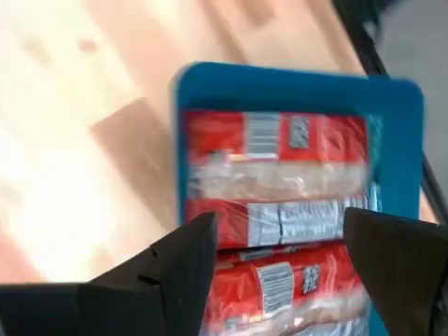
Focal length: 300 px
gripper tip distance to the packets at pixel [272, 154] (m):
0.125
